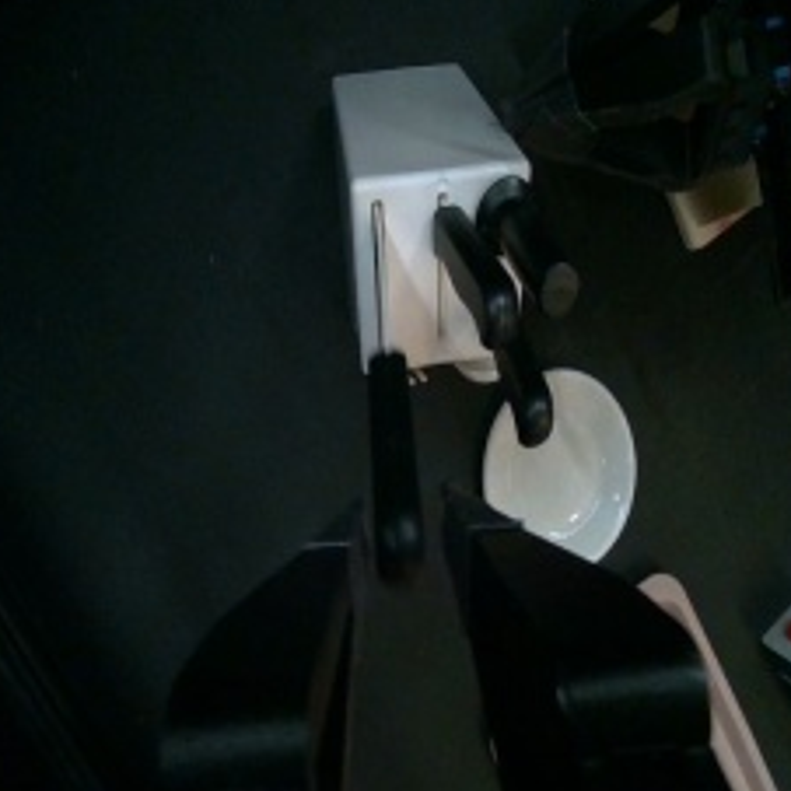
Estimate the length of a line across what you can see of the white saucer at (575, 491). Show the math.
True size ≈ 9.2 cm
Edges: (495, 421), (632, 490)
Size in the image = √((632 - 495)² + (490 - 421)²) = 153 px
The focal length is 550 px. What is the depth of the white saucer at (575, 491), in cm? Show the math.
Depth = focal length × true size / size in the image = 550 × 9.2 / 153 = 33.1 cm
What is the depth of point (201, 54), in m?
0.309
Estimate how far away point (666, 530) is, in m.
0.345
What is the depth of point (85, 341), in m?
0.319
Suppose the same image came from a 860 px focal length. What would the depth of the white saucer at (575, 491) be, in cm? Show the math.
Depth = focal length × true size / size in the image = 860 × 9.2 / 153 = 51.7 cm
